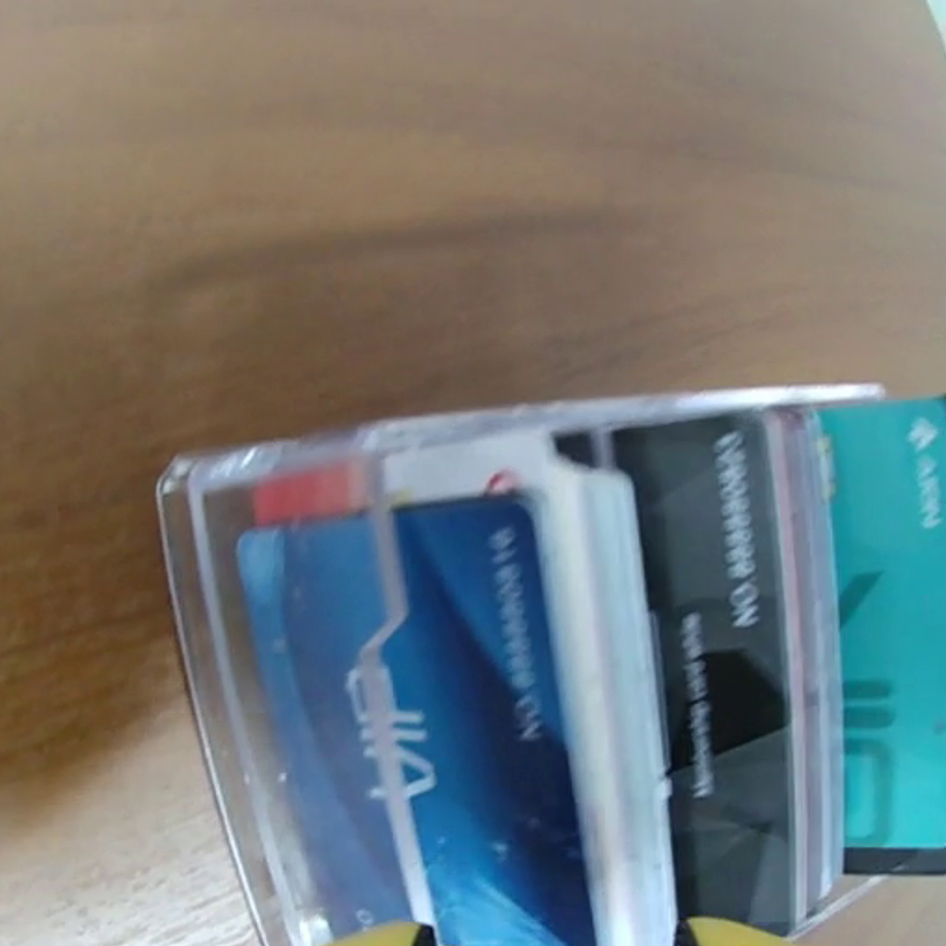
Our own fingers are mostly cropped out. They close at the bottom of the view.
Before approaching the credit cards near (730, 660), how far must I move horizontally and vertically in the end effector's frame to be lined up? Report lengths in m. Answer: Right: 0.021 m and up: 0.022 m.
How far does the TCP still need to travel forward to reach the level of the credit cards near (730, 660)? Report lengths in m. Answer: Roughly 0.031 m.
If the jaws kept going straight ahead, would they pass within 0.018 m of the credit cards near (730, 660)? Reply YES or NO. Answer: NO.
